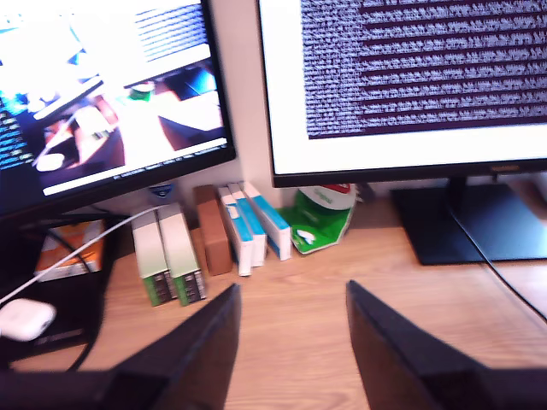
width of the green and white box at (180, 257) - 0.035 m
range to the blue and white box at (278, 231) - 0.508 m
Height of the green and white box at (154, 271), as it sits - 0.051 m
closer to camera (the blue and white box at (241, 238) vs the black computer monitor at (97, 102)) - the black computer monitor
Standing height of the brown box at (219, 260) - 0.054 m
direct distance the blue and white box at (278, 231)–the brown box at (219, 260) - 0.086 m
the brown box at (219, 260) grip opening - 0.030 m
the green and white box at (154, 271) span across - 0.031 m
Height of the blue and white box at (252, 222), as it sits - 0.052 m
